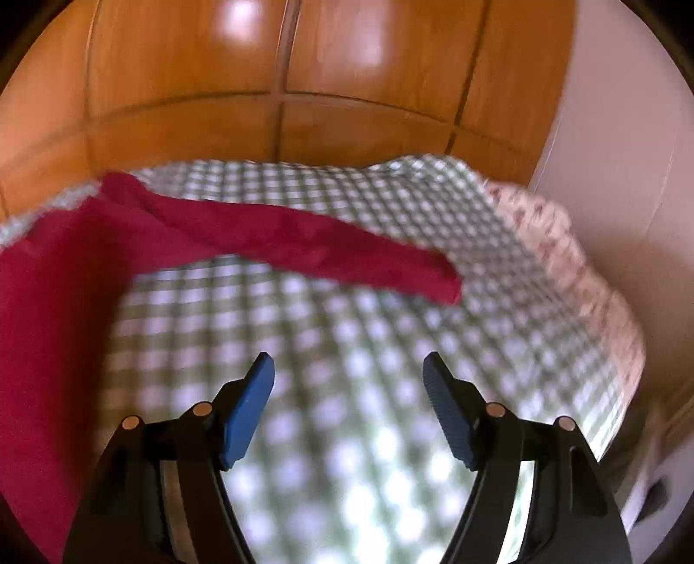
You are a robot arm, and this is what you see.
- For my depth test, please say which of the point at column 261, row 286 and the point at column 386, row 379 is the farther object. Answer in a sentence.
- The point at column 261, row 286 is deeper.
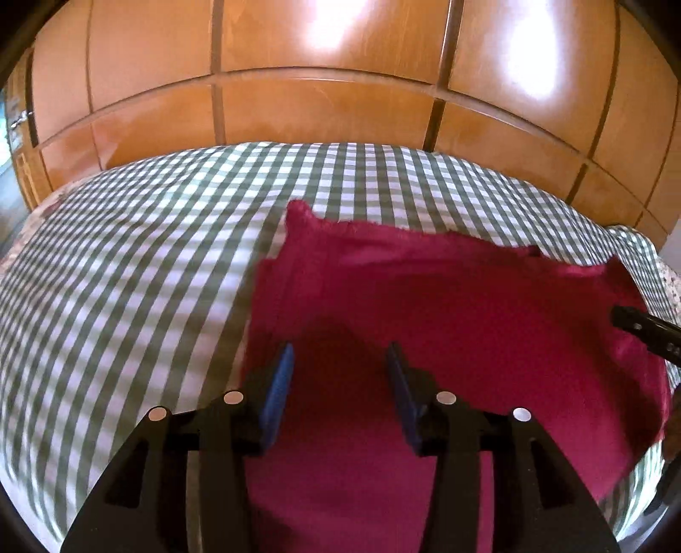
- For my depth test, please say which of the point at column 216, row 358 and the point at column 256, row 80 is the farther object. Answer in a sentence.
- The point at column 256, row 80 is deeper.
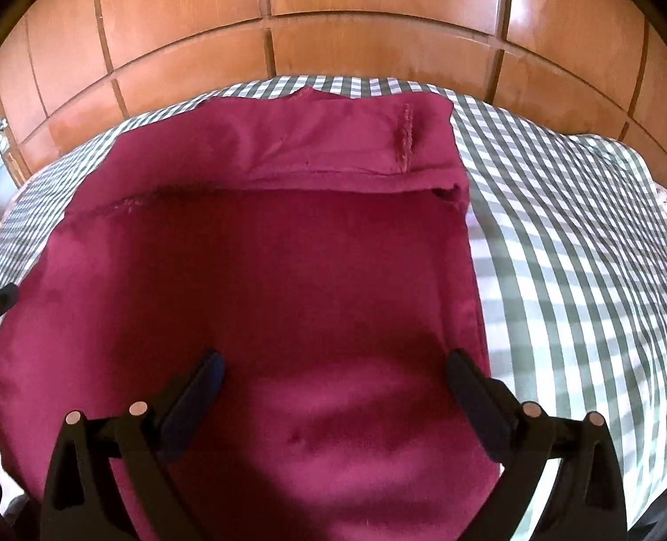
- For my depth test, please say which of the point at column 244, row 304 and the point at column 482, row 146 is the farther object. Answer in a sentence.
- The point at column 482, row 146 is deeper.
